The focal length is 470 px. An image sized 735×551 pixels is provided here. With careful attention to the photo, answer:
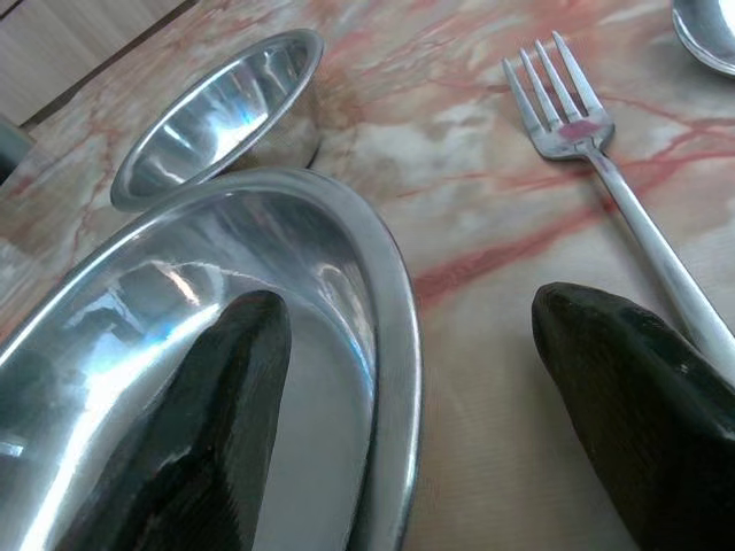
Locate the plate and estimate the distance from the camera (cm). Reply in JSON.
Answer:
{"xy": [173, 311], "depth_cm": 17.3}

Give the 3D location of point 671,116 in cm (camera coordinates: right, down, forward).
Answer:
(9.0, -4.6, 13.5)

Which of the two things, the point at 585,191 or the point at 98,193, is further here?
the point at 98,193

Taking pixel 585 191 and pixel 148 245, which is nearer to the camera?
pixel 585 191

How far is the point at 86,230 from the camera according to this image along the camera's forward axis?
33.3 cm

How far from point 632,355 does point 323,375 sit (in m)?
0.087

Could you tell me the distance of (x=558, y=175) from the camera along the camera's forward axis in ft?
0.466

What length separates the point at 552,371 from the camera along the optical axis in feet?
0.318

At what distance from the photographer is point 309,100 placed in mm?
195

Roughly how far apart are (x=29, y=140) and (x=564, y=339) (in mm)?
897

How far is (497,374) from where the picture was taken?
0.111 meters

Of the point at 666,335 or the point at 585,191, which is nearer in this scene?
the point at 666,335

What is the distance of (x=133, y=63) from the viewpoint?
2.237 ft

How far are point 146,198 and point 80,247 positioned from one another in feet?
0.489

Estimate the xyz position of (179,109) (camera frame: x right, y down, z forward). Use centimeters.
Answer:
(-10.2, -8.9, 25.2)

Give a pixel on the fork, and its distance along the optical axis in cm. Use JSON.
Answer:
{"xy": [574, 127], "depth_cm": 14.8}

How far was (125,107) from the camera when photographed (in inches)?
20.61

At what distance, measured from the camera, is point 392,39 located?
266 mm

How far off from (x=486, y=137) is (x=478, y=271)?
62mm
